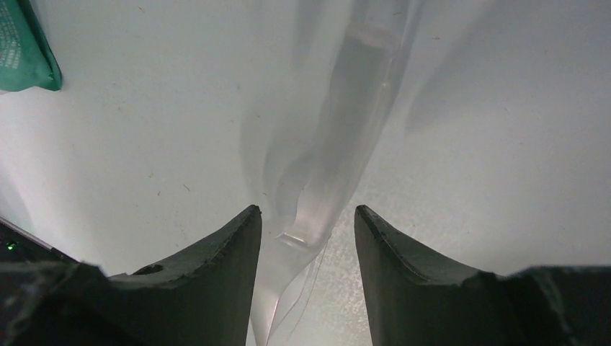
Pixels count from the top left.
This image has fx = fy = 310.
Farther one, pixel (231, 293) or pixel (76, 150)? pixel (76, 150)
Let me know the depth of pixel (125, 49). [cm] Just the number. 19.7
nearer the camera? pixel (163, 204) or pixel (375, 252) pixel (375, 252)
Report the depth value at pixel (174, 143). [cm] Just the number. 22.6
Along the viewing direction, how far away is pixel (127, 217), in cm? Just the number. 30.8
